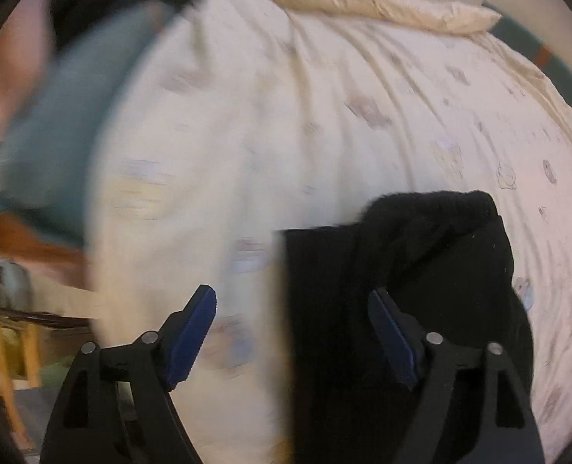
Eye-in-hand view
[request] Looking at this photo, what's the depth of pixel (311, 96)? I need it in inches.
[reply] 11.0 in
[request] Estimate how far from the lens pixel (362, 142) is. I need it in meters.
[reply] 0.248 m
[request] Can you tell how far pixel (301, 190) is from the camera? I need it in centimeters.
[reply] 22.4 cm
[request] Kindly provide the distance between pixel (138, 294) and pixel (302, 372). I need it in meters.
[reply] 0.149 m
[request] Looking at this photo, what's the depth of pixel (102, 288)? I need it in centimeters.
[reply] 16.4 cm
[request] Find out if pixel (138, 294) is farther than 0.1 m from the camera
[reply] yes
